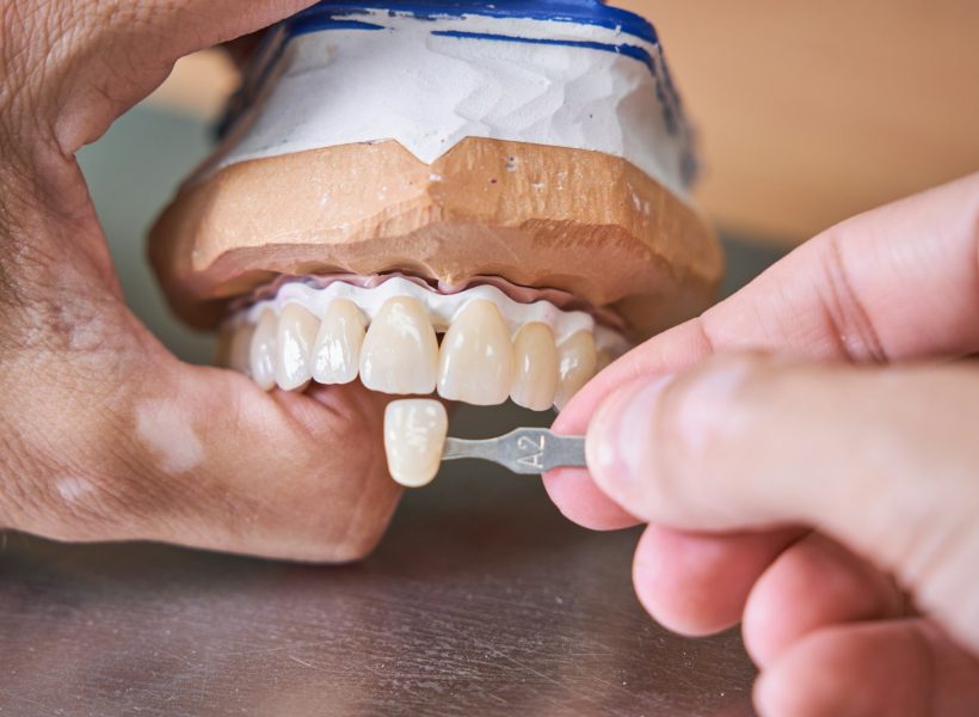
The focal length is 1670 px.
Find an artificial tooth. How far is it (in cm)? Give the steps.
Location: (476, 356)
Edges: (473, 404), (481, 301)
Size in the image = √((481 − 473)² + (404 − 301)²) = 103 px
True size ≈ 1.2 cm
Depth = focal length × true size / size in the image = 1670 × 1.2 / 103 = 19.5 cm
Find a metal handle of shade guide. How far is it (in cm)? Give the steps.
Location: (522, 451)
Edges: (444, 449), (584, 452)
Size in the image = √((584 − 444)² + (452 − 449)²) = 140 px
True size ≈ 1.6 cm
Depth = focal length × true size / size in the image = 1670 × 1.6 / 140 = 19.1 cm
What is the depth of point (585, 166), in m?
0.197
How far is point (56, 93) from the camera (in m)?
0.196
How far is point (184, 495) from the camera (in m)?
0.209
